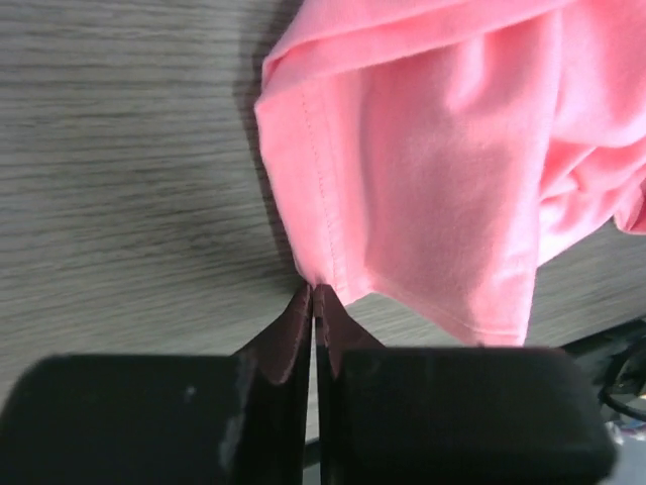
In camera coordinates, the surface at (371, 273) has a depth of 5.8 inches.
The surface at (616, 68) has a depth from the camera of 3.8 inches.
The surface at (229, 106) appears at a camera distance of 4.4 inches.
